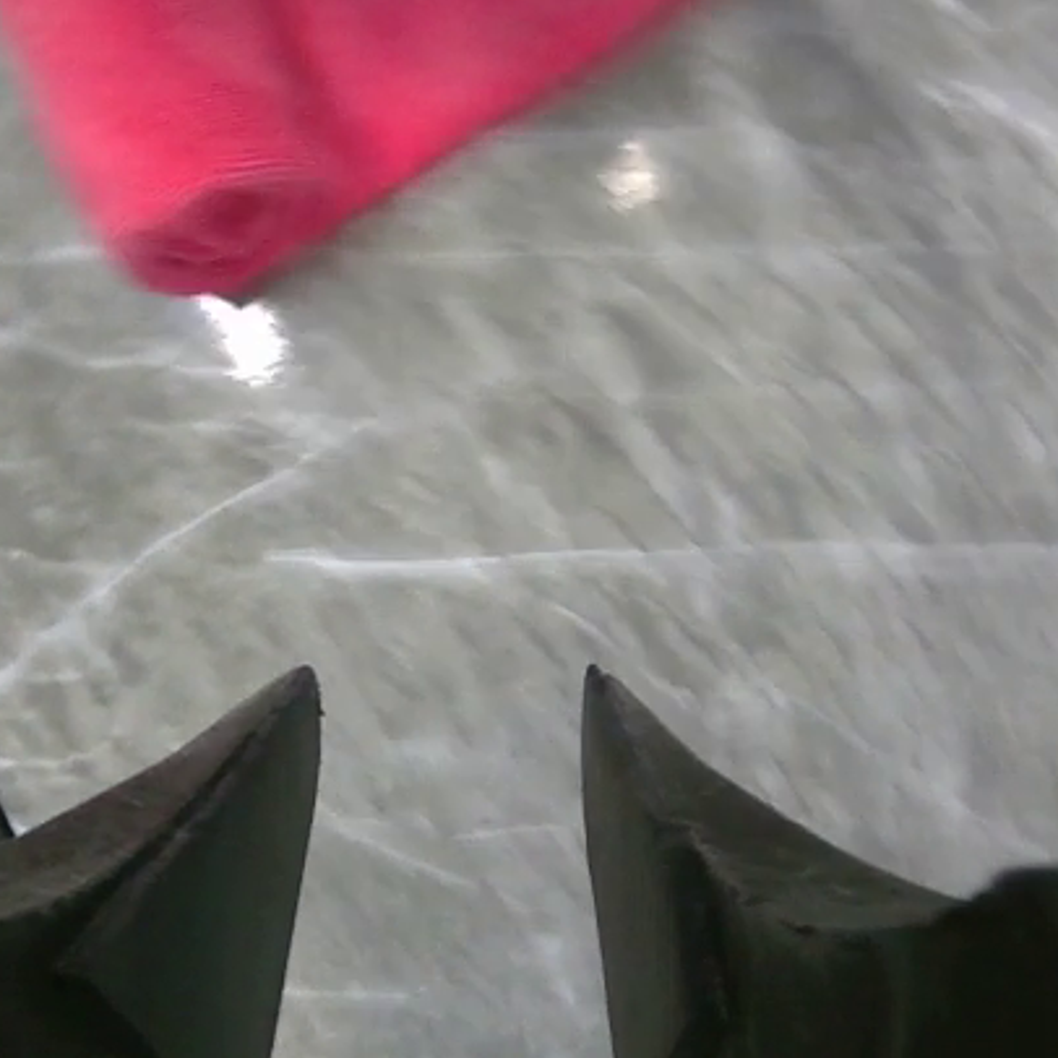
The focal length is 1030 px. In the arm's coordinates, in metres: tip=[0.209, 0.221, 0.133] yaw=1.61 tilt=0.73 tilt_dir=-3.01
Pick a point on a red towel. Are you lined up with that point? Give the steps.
Red towel: at (233, 97)
Spot straight below the gripper: (505, 570)
Gap right in the picture ≈ -0.055 m
Gap up in the picture ≈ 0.106 m
Picture right, in the arm's axes = (cos(yaw), sin(yaw)) = (cos(1.61), sin(1.61)) = (-0.039, 0.999)
Picture up, in the arm's axes = (-sin(yaw), cos(yaw)) = (-0.999, -0.039)
Move = gap right × picture right + gap up × picture up = -0.055 × (-0.039, 0.999) + 0.106 × (-0.999, -0.039) = (-0.104, -0.059) m
New position = tip + move = (0.209, 0.221) + (-0.104, -0.059) = (0.105, 0.162) m
Distance to move = √((-0.104)² + (-0.059)²) = 0.120 m
Lined up (within 0.02 m)? 0.120 ≥ 0.02, so no
